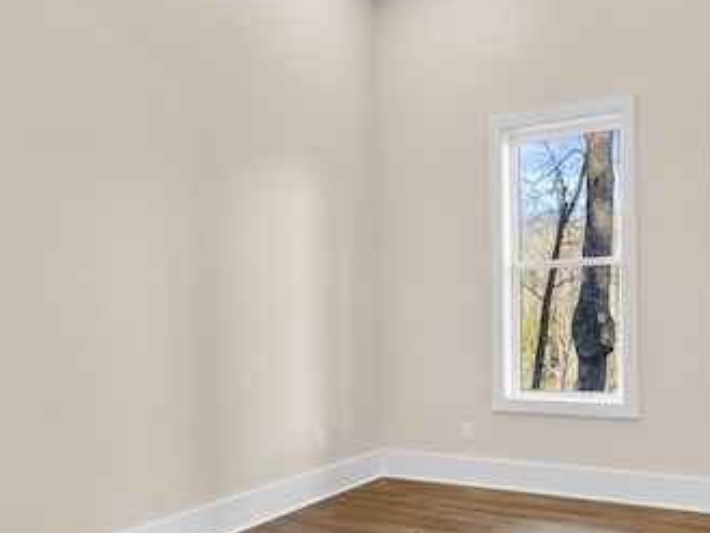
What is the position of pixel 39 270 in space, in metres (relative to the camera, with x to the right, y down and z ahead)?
(-1.14, 0.03, 2.55)

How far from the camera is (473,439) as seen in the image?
3967mm

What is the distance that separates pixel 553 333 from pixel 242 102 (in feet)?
7.19

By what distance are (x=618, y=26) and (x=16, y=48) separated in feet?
9.71

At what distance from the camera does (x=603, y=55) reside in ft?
12.2

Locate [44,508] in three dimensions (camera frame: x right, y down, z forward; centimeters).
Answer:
(-113, 90, 248)

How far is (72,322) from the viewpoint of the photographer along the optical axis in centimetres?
264

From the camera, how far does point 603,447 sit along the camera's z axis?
11.5 feet

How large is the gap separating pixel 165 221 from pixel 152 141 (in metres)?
0.34

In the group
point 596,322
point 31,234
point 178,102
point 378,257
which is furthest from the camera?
point 378,257

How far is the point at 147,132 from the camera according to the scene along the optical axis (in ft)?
9.88

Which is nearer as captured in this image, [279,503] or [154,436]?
[154,436]

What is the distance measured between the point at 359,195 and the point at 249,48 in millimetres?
1153

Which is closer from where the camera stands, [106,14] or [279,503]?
[106,14]

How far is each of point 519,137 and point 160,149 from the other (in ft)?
7.06

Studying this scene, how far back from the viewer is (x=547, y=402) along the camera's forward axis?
373 cm

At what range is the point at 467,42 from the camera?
423 cm

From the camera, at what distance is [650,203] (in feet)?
11.5

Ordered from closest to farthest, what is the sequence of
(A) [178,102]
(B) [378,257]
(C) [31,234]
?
1. (C) [31,234]
2. (A) [178,102]
3. (B) [378,257]

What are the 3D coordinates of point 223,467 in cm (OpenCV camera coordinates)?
(-63, 98, 318)

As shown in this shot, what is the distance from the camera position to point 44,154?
2.61 m

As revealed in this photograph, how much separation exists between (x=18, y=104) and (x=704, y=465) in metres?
3.49

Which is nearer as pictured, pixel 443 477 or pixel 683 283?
pixel 683 283
